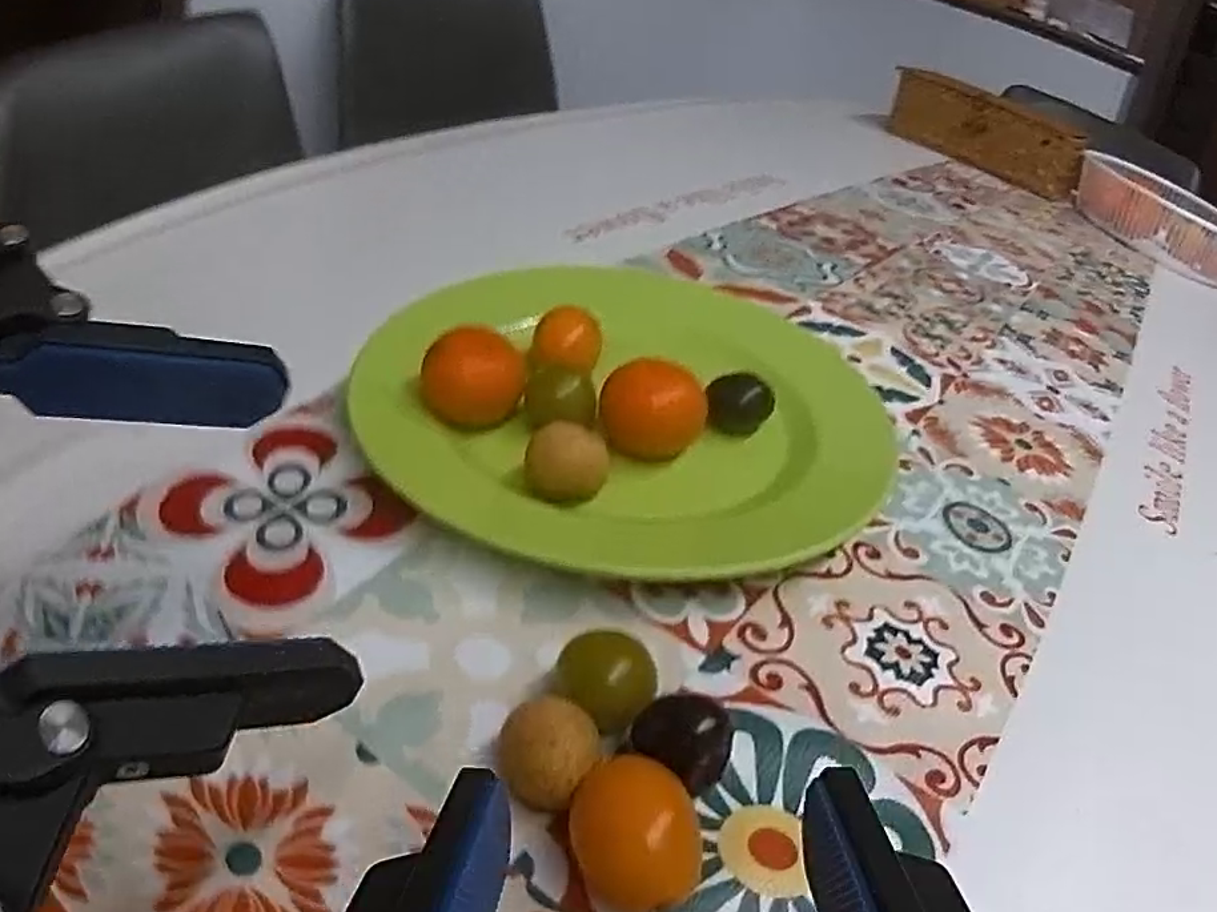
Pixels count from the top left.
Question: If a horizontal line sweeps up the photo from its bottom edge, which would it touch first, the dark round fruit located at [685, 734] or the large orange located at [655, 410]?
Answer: the dark round fruit

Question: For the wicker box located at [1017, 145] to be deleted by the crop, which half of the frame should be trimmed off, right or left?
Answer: right

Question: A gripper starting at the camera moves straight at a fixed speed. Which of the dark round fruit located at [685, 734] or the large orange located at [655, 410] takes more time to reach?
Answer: the large orange

